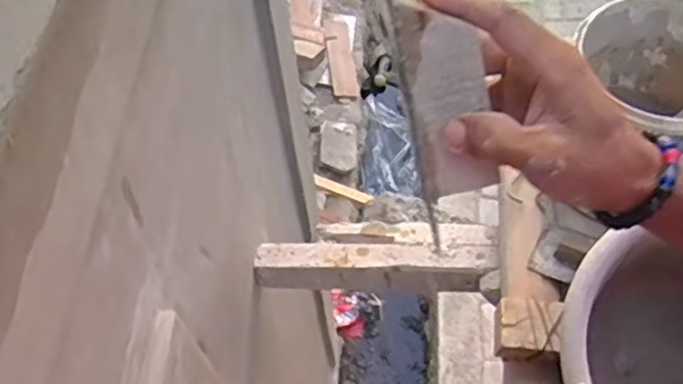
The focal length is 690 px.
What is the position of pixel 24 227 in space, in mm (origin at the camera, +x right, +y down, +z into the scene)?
(-133, 15, 287)

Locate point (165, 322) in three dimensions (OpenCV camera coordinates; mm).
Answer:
(-127, 94, 494)

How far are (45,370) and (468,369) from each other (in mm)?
1894

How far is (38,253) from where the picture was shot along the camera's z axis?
0.979ft

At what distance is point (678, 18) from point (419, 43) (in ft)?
1.671

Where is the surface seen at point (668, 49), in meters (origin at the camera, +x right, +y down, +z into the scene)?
(0.361, -0.157, 0.756)

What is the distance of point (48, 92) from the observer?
0.306 meters

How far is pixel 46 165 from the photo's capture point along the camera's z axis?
1.003ft

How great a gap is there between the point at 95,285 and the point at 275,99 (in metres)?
0.569

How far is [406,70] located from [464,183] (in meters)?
0.072

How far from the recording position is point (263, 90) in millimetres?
851

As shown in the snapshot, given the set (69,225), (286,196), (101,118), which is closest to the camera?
(69,225)

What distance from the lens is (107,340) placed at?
415mm

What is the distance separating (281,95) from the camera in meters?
0.946

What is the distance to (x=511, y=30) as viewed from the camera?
0.332 meters

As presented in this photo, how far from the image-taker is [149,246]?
49.1 centimetres

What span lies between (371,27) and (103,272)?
254.9 cm

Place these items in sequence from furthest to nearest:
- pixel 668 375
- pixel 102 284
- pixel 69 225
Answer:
pixel 668 375, pixel 102 284, pixel 69 225

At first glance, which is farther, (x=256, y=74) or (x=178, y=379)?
(x=256, y=74)

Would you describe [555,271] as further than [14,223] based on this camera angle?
Yes

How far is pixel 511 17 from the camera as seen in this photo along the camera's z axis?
12.94 inches

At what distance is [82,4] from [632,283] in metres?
0.571

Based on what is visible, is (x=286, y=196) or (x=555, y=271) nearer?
(x=555, y=271)
